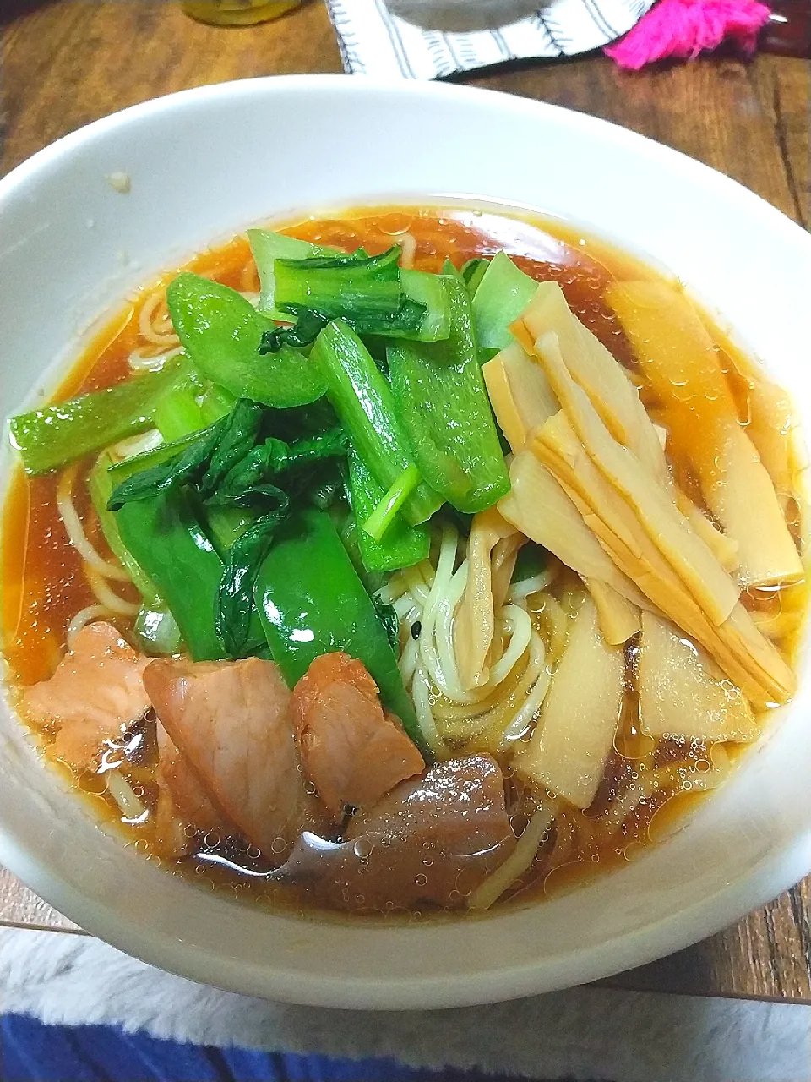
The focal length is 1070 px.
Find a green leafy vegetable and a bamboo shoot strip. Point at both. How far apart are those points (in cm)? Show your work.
Green leafy vegetable: pixel (323, 609), depth ≈ 22.5 cm
Bamboo shoot strip: pixel (707, 426), depth ≈ 27.2 cm
Difference across the image ≈ 10.3 cm
Depth difference = 27.2 − 22.5 = 4.7 cm
Total distance = √(difference across the image² + depth difference²) = √(10.3² + 4.7²) = 11.3 cm
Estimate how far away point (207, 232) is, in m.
0.31
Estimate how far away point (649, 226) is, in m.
0.30
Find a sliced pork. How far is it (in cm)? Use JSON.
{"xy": [414, 842], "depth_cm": 21.9}
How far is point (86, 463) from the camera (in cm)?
26.9
